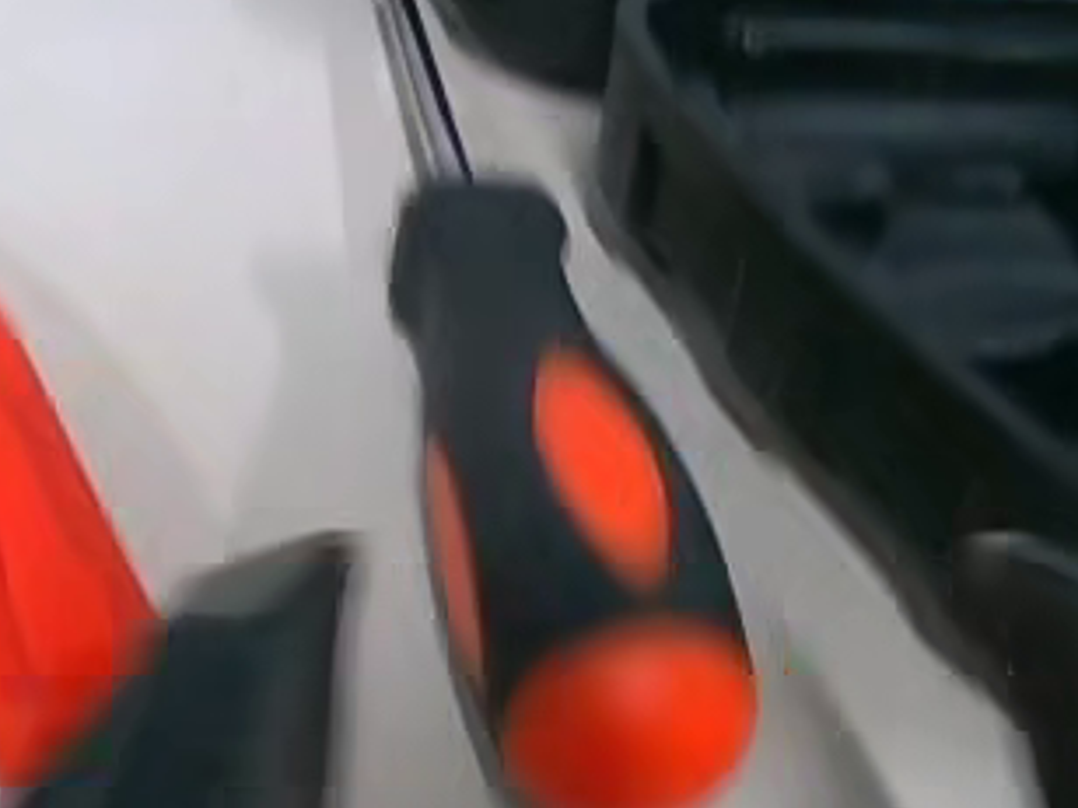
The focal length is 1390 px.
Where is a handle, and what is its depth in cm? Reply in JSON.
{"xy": [572, 540], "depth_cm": 12.4}
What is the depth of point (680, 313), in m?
0.18
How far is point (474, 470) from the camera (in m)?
0.14
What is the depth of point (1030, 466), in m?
0.13
